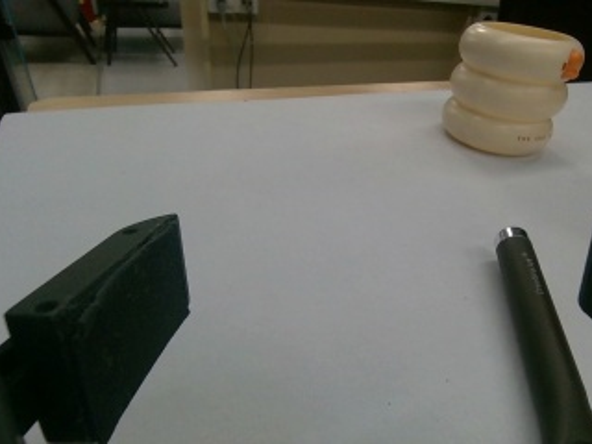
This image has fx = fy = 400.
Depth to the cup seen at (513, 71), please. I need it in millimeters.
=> 321 millimeters, roughly.
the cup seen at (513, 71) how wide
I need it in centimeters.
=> 9.9 centimeters
